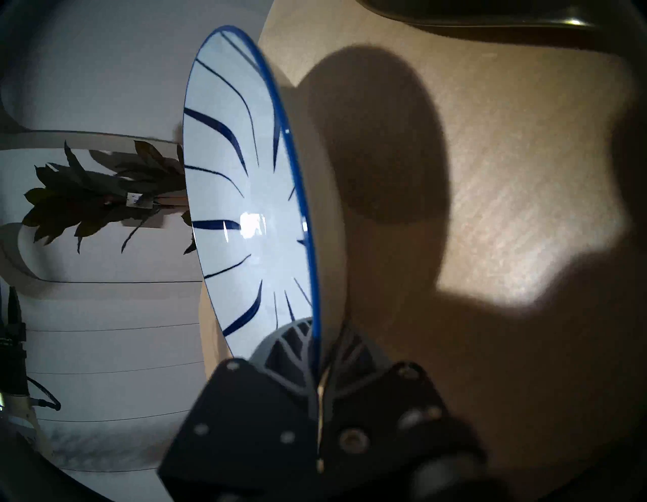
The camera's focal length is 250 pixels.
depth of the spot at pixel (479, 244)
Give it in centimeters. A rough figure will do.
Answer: I'd estimate 7 centimeters.
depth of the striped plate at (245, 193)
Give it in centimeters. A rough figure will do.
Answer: I'd estimate 19 centimeters.
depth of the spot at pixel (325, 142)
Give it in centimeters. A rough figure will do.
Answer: I'd estimate 14 centimeters.
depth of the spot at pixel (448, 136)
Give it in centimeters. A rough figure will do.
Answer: I'd estimate 8 centimeters.
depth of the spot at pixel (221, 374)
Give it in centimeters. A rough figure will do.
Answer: I'd estimate 7 centimeters.
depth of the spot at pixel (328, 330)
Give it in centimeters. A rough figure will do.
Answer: I'd estimate 8 centimeters.
